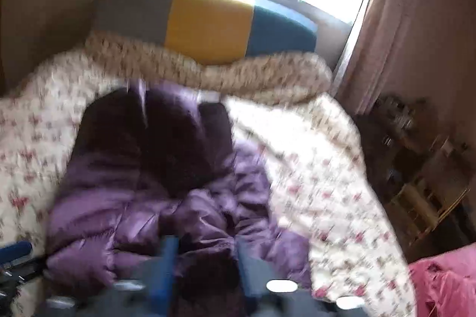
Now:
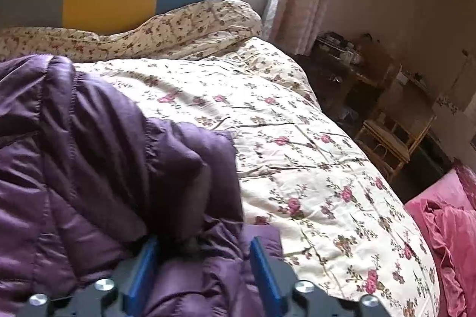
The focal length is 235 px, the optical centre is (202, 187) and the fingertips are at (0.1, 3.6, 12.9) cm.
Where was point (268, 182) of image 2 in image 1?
[311, 219]
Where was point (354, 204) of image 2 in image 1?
[363, 244]
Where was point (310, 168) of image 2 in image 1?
[339, 216]
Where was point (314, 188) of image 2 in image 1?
[339, 228]
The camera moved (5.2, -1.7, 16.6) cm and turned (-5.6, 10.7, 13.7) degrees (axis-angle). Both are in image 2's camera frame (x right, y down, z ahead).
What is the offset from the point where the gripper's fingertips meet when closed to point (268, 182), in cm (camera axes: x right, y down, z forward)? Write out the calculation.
Same point in image 1: (311, 219)
Lens distortion: too large to triangulate
Depth by eye ≈ 24.8 cm
Right of the camera ≈ 7.2 cm
Down from the camera ≈ -0.6 cm
Offset = (right, down, depth) − fingertips = (7.2, -0.6, 24.8) − (0.1, 3.6, 12.9) = (7.1, -4.2, 11.9) cm
Between the fingers? no
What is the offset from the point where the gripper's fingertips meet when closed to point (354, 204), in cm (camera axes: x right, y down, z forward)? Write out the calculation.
Same point in image 1: (363, 244)
Lens distortion: too large to triangulate
Depth by eye ≈ 25.4 cm
Right of the camera ≈ 19.4 cm
Down from the camera ≈ 2.1 cm
Offset = (right, down, depth) − fingertips = (19.4, 2.1, 25.4) − (0.1, 3.6, 12.9) = (19.3, -1.5, 12.5) cm
Between the fingers? no
